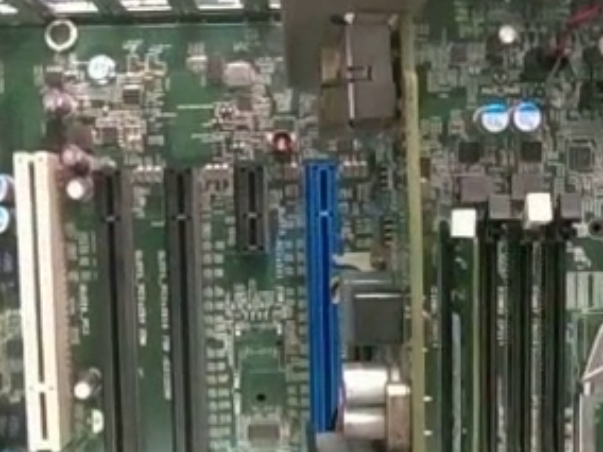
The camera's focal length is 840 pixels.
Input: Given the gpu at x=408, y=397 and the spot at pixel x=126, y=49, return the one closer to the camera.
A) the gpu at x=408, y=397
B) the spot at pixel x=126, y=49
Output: A)
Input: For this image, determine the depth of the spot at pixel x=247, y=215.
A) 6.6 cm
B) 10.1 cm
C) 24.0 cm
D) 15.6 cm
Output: C)
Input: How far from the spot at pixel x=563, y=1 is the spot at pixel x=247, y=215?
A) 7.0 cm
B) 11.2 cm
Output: B)
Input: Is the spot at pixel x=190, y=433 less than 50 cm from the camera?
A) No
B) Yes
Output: B)
